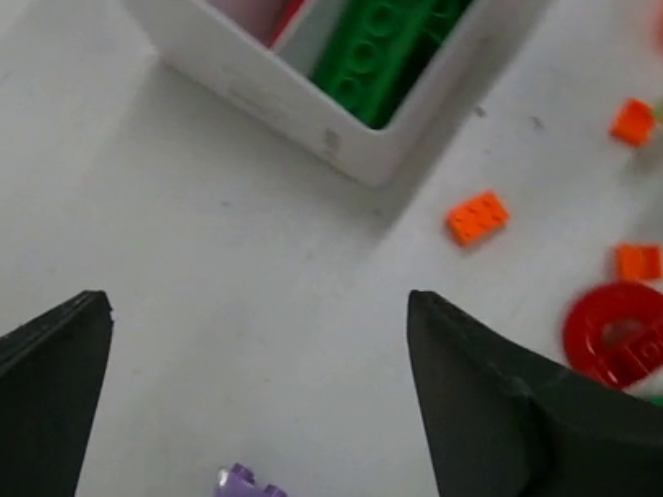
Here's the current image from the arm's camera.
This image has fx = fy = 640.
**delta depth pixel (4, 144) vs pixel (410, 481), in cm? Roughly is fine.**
Roughly 5 cm.

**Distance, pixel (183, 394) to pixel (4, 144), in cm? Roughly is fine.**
Roughly 17 cm.

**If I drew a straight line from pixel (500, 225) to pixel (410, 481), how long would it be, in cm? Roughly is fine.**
Roughly 12 cm.

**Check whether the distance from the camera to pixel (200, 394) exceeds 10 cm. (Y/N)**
Y.

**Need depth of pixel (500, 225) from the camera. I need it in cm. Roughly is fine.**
Roughly 29 cm.

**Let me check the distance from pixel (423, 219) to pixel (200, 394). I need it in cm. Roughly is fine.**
Roughly 13 cm.

